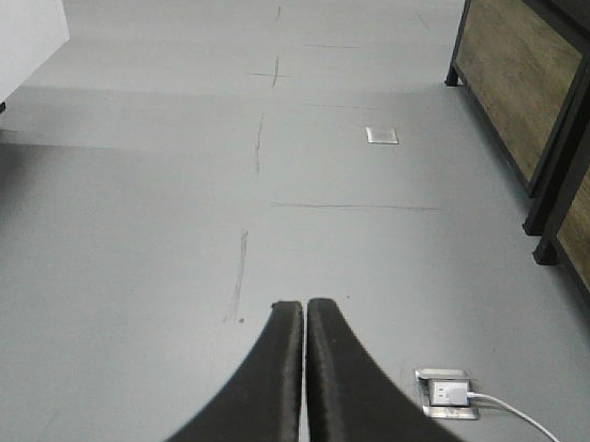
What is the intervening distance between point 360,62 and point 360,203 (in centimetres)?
118.8

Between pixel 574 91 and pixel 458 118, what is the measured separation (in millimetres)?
847

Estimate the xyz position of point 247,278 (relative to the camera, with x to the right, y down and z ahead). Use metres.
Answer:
(-0.126, 0.155, 1.427)

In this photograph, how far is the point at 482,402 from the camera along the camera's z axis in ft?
3.784

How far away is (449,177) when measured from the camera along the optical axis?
72.95 inches

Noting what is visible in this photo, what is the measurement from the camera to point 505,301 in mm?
1397

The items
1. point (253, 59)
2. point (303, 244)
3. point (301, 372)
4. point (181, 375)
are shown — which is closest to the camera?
point (301, 372)

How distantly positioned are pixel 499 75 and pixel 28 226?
160.7 cm

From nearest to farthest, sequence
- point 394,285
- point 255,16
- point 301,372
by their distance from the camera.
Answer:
point 301,372 → point 394,285 → point 255,16

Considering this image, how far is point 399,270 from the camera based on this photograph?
1.474 m

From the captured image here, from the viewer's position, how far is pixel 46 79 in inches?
91.76

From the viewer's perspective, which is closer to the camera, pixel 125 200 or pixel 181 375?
pixel 181 375

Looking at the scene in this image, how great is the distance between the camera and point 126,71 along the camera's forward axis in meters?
2.434

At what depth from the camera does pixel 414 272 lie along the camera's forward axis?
57.81 inches

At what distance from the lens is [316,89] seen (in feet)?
7.778

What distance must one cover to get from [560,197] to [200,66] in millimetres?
1729

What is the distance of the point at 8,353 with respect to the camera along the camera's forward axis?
1.212 m

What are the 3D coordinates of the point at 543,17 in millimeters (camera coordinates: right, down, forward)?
(700, -575, 1489)

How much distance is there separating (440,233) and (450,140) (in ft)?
1.925

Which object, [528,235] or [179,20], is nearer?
[528,235]

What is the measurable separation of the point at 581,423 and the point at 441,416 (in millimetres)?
300

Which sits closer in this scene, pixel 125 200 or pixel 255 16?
pixel 125 200

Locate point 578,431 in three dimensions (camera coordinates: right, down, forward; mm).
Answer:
(588, 437, 1114)
